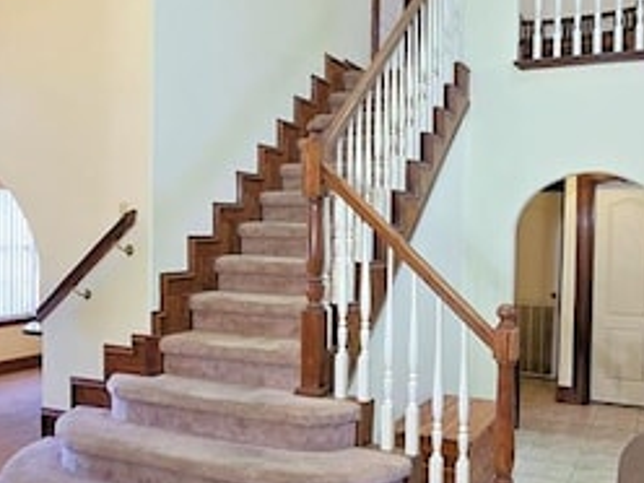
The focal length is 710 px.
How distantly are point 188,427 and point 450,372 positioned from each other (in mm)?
1997

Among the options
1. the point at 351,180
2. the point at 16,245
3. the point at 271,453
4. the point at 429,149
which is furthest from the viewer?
the point at 16,245

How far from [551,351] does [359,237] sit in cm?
486

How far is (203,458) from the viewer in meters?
2.88

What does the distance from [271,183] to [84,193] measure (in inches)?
47.4

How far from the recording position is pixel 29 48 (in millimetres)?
4276

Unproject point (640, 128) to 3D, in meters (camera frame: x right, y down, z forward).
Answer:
(2.01, -0.71, 4.37)

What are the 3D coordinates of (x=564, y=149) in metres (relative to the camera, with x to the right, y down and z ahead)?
(1.60, -0.60, 4.58)

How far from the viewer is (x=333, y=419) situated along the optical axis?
2.89m

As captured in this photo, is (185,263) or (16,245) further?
(16,245)

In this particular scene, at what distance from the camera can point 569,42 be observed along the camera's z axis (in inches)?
206

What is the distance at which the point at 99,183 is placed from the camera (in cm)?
406

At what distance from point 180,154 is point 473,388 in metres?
2.47

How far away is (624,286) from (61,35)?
4976 mm

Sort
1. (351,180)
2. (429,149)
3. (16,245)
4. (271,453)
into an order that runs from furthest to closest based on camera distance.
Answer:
(16,245)
(429,149)
(351,180)
(271,453)

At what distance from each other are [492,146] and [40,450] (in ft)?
10.8

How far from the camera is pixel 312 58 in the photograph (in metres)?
5.37

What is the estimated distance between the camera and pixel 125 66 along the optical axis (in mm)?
3949

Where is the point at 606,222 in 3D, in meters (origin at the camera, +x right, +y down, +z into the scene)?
(2.60, -0.18, 6.32)

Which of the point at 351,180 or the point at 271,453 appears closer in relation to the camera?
the point at 271,453

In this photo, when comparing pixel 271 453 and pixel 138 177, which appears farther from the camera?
pixel 138 177

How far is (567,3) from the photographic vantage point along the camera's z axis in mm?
6006

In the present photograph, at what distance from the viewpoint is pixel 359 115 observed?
11.9ft
